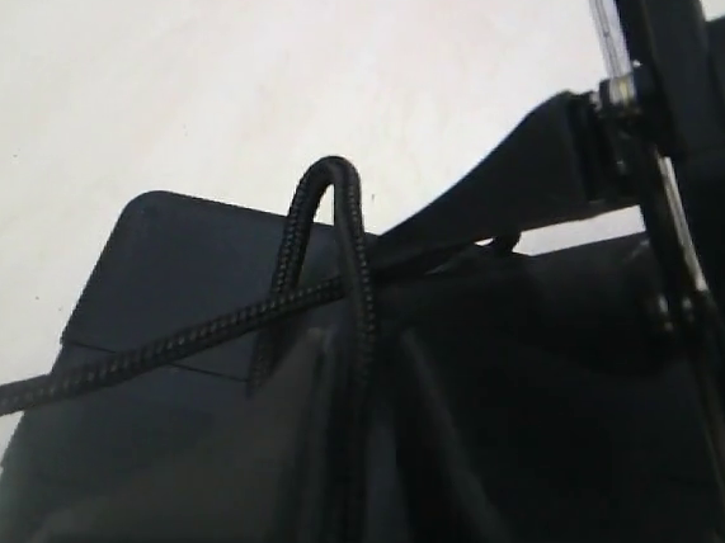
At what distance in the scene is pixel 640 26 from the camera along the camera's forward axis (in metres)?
0.090

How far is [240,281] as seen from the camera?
210 mm

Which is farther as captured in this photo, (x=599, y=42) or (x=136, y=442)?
(x=599, y=42)

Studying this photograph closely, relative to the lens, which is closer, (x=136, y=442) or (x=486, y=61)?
(x=136, y=442)

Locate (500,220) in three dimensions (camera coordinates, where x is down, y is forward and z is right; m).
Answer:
(-0.009, 0.114, 0.025)

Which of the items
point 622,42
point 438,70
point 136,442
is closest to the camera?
point 622,42

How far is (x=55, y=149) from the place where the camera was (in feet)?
1.059

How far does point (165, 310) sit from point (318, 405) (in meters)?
0.131

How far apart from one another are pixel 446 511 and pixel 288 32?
1.092 feet

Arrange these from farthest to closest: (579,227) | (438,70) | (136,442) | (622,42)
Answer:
(438,70)
(579,227)
(136,442)
(622,42)

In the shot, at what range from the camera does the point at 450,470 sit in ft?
0.232

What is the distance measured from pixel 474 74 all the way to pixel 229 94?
134 mm

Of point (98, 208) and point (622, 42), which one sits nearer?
point (622, 42)

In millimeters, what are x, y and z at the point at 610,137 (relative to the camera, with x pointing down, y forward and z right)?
(-21, 97, 39)

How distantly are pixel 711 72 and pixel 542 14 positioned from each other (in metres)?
0.300

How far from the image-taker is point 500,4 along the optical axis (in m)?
0.359

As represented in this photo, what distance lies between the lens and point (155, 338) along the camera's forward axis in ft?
0.653

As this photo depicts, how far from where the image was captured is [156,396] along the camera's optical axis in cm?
19.2

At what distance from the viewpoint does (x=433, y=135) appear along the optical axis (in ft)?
1.048

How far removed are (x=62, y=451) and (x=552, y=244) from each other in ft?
0.702

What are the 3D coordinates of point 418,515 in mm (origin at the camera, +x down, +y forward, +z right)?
(35, 93, 8)

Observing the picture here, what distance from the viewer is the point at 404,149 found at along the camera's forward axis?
31.6cm

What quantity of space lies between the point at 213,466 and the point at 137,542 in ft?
0.059
